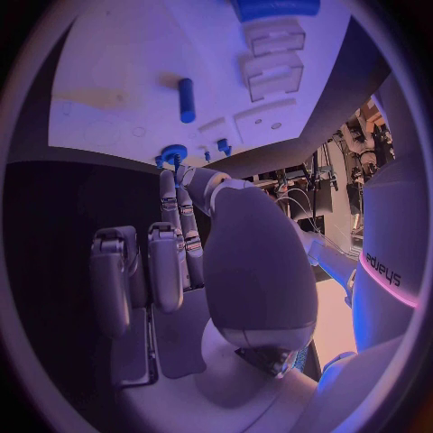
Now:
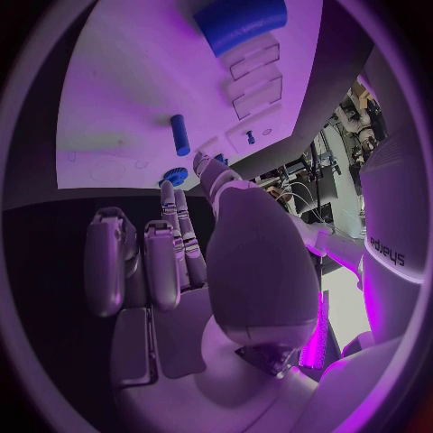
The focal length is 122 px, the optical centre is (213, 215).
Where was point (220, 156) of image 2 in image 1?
[224, 141]
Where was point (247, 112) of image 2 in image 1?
[261, 96]
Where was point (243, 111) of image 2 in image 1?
[257, 93]
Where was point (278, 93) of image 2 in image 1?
[295, 84]
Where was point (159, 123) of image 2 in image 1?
[165, 83]
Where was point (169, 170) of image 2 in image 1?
[168, 145]
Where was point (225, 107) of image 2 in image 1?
[238, 86]
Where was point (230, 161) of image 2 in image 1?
[233, 150]
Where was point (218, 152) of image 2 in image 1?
[223, 137]
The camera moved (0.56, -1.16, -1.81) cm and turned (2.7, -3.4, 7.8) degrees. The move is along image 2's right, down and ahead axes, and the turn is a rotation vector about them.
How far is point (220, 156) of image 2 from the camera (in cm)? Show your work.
In image 1: (224, 141)
Lens distortion: too large to triangulate
Estimated depth ≈ 25.5 cm
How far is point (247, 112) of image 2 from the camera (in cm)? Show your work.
In image 1: (261, 96)
Lens distortion: too large to triangulate
Estimated depth ≈ 13.9 cm
